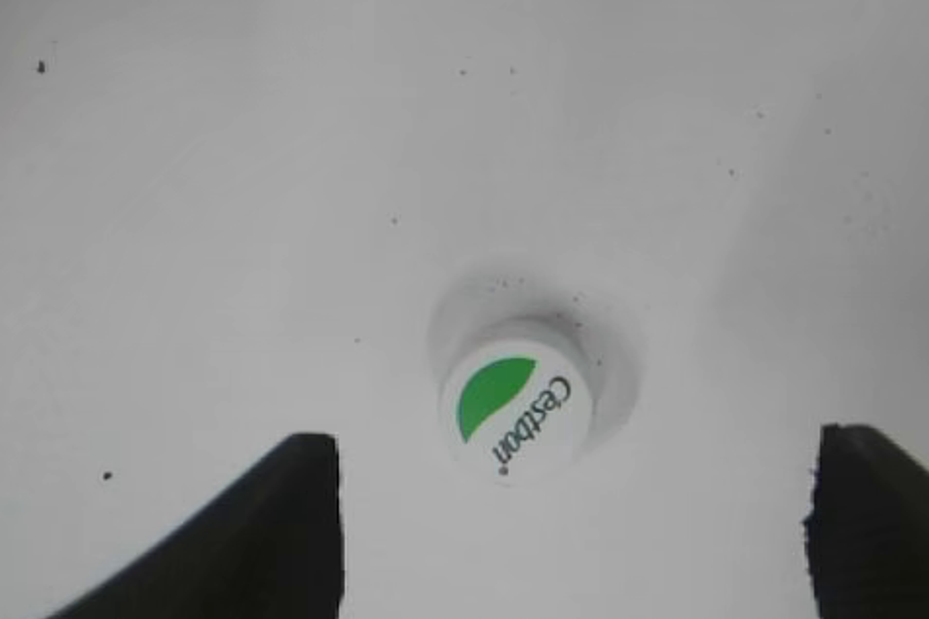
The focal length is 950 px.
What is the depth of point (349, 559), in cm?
20.6
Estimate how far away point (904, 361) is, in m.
0.20
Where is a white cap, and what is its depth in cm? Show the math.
Pixel: (517, 396)
Edges: (491, 329), (539, 475)
Size in the image = sqrt((539 - 491)**2 + (475 - 329)**2) = 154 px
Physical size ~ 3.1 cm
Distance from the camera = focal length * physical size / size in the image = 950 * 3.1 / 154 = 19.1 cm
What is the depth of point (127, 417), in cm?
19.7
